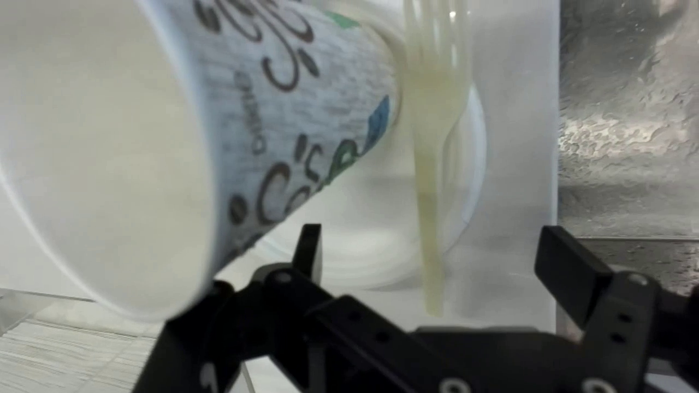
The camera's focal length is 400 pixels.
What's the depth of the pale yellow fork seen at (433, 108) in this frame? Round it. Answer: 17 cm.
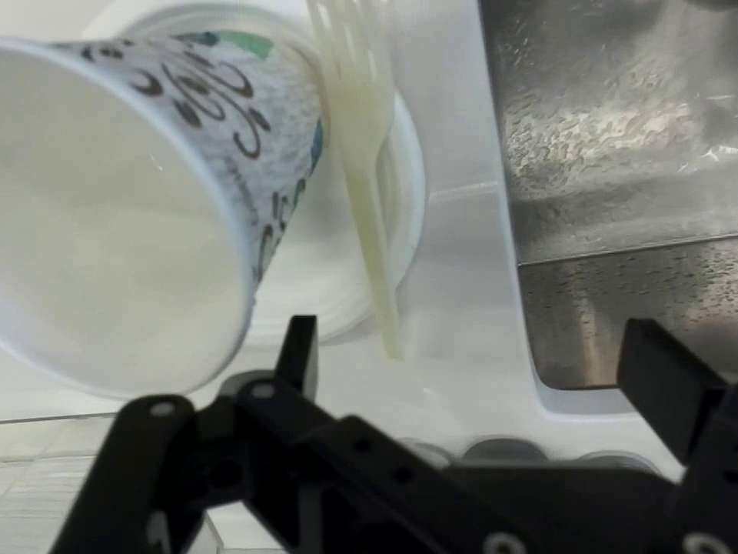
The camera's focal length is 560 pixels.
What's the depth of the cup seen at (94, 215) in this frame? Round it. Answer: 14 cm.
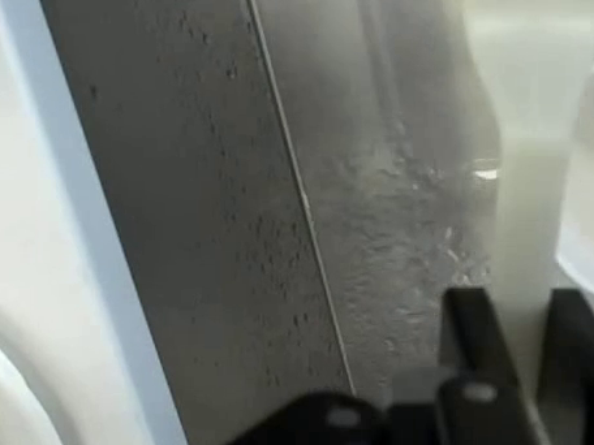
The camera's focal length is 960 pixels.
What's the depth of point (318, 225) in this frame? Round it. Answer: 47 cm.
